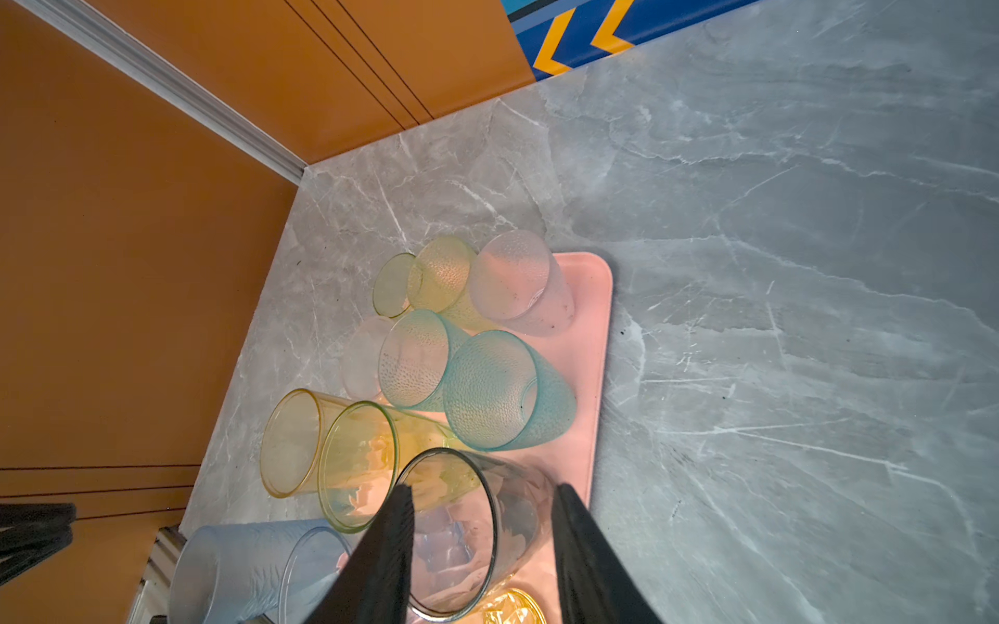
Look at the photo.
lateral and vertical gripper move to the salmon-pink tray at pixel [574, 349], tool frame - Right 3.2 in / down 4.0 in.
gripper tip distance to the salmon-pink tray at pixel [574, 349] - 10.2 in.
